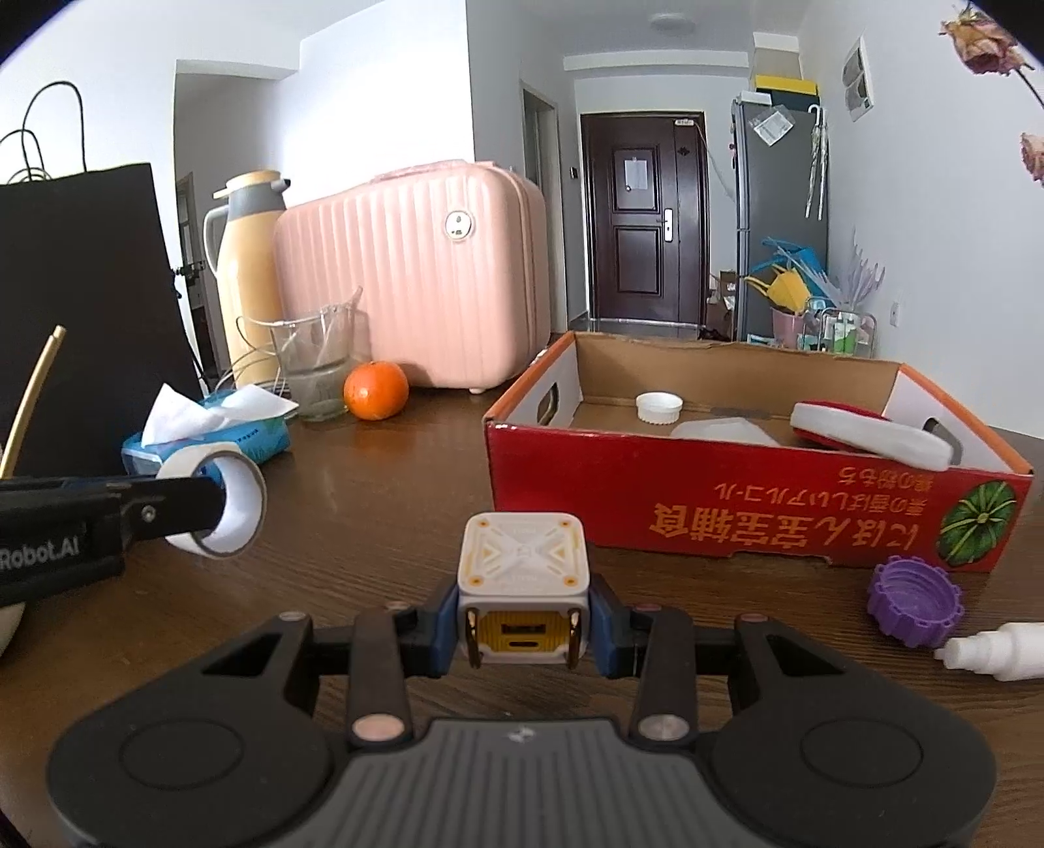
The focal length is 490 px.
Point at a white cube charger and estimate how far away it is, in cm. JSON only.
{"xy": [522, 588], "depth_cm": 12.6}
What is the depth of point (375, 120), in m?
2.31
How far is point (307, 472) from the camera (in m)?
0.37
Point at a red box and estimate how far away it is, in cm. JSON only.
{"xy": [751, 516], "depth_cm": 22.4}
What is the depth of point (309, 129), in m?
2.46
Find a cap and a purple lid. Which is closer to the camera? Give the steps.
Cap: pixel (660, 408), depth ≈ 40.2 cm
Purple lid: pixel (914, 604), depth ≈ 16.8 cm
Comparison: 16.8 < 40.2
Answer: purple lid
